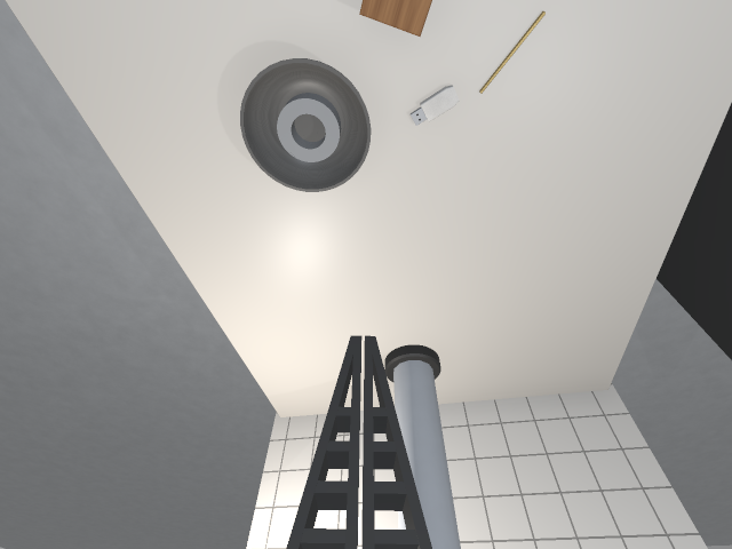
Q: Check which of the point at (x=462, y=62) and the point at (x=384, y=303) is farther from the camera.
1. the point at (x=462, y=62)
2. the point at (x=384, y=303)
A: 2. the point at (x=384, y=303)
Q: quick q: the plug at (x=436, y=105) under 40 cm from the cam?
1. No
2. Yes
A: 2. Yes
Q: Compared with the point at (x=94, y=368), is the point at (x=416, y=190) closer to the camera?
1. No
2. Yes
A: 2. Yes
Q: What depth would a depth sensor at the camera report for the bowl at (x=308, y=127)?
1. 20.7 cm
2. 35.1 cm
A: 2. 35.1 cm
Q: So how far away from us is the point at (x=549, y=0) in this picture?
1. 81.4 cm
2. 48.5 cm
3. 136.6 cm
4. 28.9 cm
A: 4. 28.9 cm
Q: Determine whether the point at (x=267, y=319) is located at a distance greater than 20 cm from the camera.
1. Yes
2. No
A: 1. Yes
